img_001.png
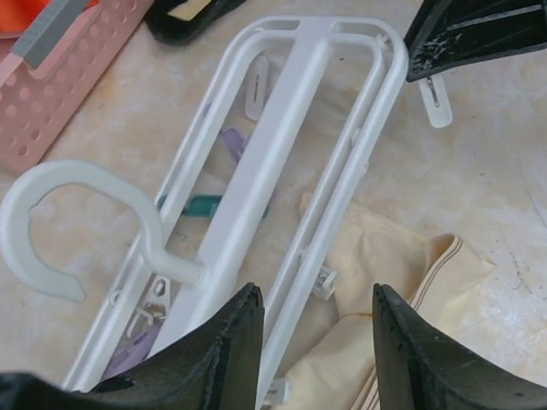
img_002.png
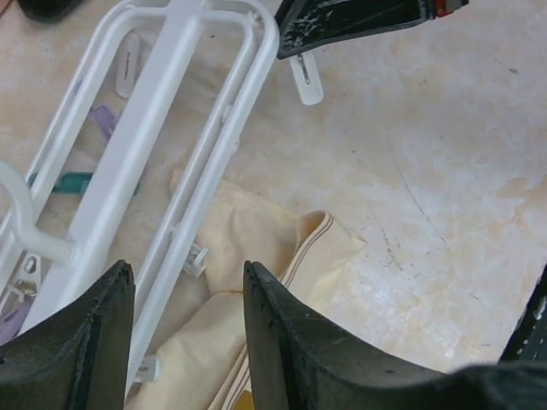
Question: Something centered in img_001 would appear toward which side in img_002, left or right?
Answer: Left

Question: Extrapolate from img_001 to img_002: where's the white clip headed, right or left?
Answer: Left

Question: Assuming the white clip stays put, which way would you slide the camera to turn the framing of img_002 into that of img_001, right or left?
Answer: Left

